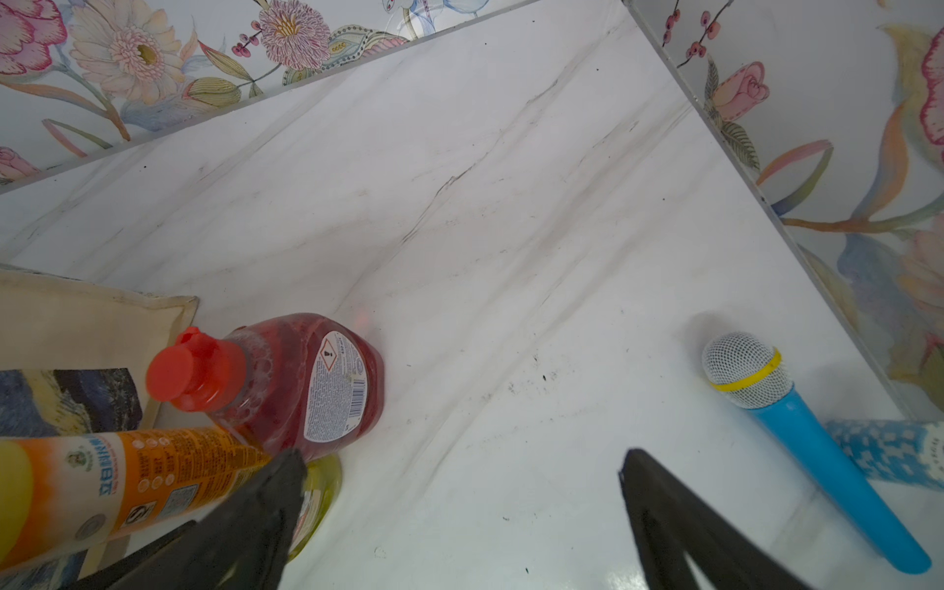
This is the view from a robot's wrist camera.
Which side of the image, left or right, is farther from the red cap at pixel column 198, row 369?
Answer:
right
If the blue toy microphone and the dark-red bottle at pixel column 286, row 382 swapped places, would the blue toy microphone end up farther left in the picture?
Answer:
yes
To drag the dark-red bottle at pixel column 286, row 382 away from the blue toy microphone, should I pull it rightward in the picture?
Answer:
no
